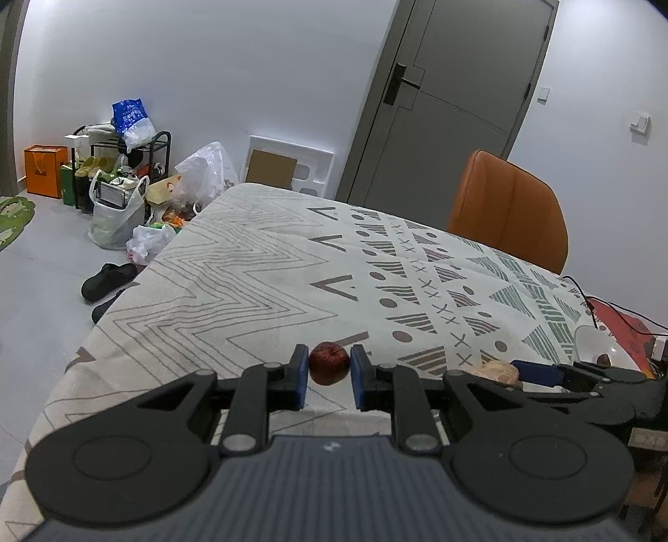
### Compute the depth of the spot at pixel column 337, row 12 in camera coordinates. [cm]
Around 109.3 centimeters.

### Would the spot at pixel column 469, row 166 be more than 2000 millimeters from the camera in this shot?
No

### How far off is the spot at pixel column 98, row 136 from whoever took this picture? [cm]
I'd say 123.2 centimeters.

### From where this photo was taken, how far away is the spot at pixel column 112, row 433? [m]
It's about 0.052 meters away.

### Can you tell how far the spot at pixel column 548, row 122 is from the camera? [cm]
The depth is 115.5 centimeters.

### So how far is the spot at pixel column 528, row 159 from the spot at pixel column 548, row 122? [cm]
About 24.5 centimeters, straight-line.

